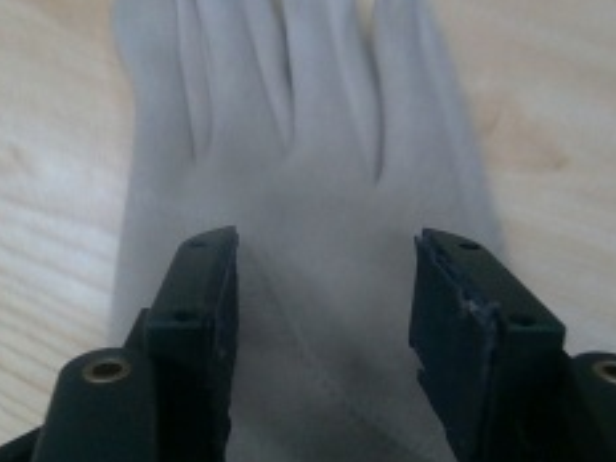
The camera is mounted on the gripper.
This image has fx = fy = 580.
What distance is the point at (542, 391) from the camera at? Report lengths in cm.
Approx. 7.3 cm.
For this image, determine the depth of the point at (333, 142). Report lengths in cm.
Approx. 13.7 cm.
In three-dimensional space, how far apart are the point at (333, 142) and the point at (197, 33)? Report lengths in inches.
Approx. 2.5 in.
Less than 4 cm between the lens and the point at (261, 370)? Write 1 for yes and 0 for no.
0
